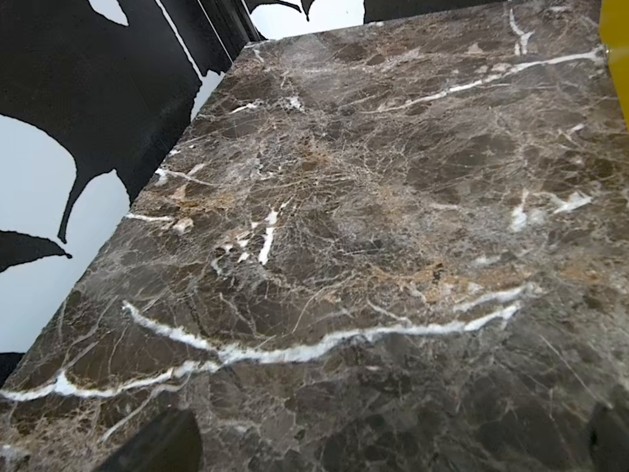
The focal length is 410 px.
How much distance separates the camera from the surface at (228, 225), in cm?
28.2cm
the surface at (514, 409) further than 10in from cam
nope
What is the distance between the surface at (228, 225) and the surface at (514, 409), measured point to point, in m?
0.197m
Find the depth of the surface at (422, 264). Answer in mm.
207mm
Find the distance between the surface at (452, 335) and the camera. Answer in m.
0.180m
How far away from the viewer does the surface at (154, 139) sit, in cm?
39.7cm
